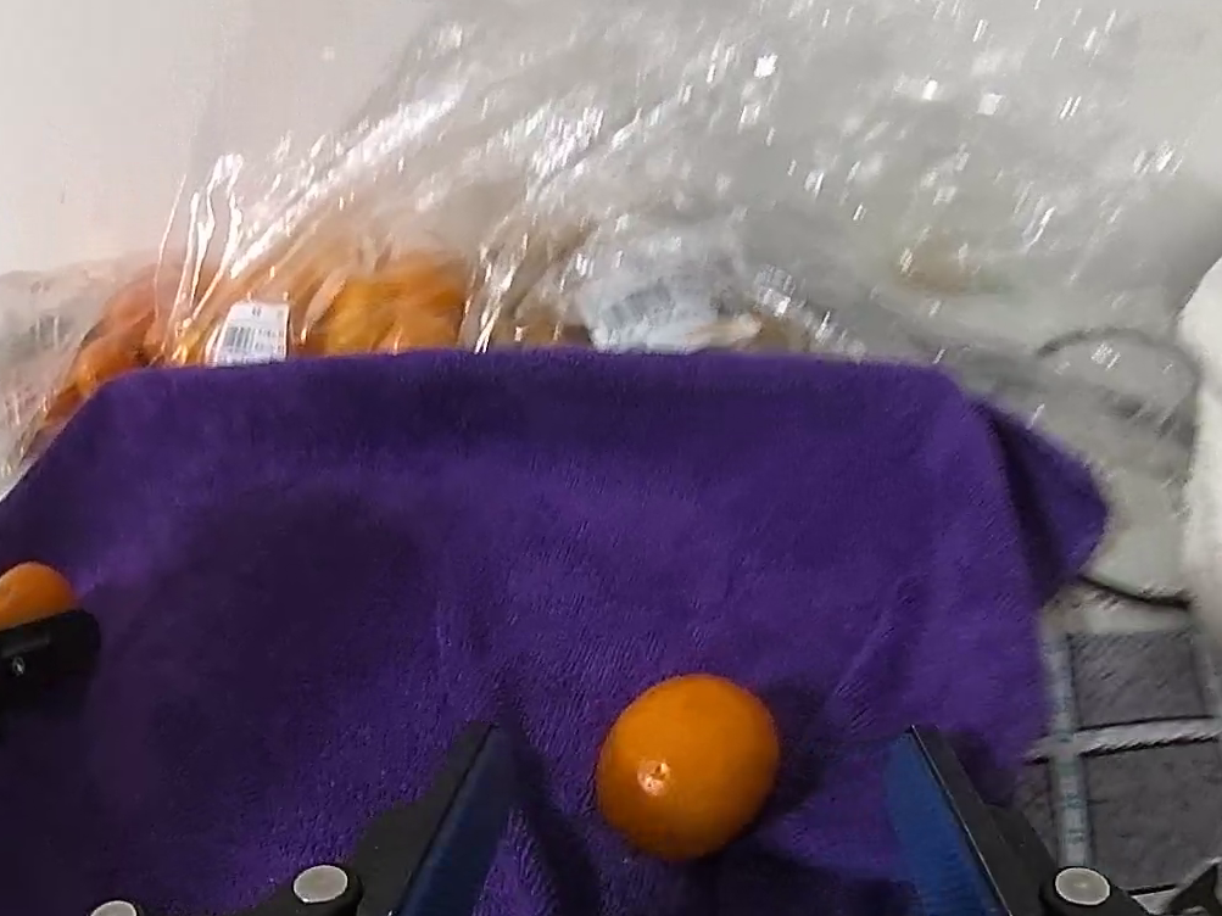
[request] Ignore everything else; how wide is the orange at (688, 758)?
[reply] approx. 0.030 m
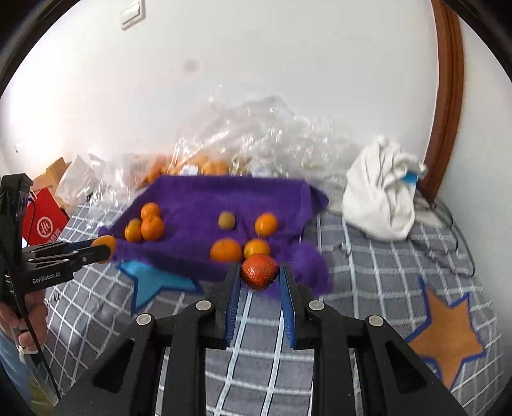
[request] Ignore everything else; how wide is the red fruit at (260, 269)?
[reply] approx. 0.022 m
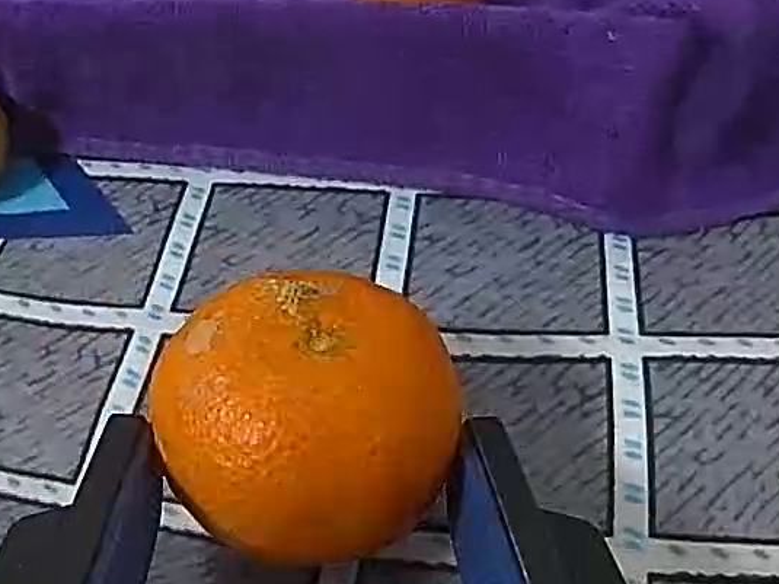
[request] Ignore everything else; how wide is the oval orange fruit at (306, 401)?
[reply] approx. 0.038 m
